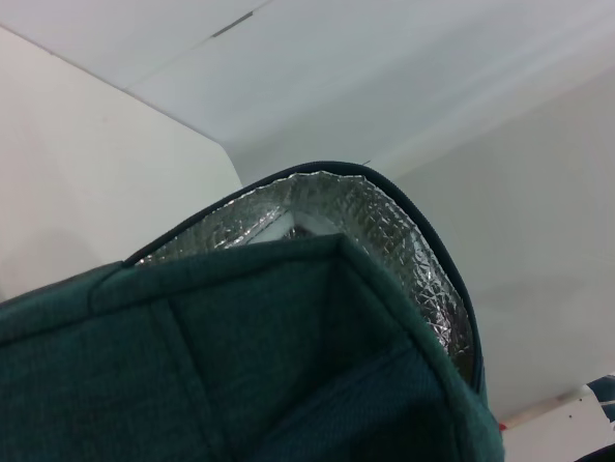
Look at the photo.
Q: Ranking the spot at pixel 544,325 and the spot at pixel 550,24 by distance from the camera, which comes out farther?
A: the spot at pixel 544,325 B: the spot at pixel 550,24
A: A: the spot at pixel 544,325
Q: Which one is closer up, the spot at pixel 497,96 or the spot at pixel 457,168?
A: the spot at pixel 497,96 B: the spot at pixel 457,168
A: A: the spot at pixel 497,96
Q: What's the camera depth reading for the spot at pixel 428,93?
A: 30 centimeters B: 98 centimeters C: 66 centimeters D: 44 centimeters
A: B: 98 centimeters
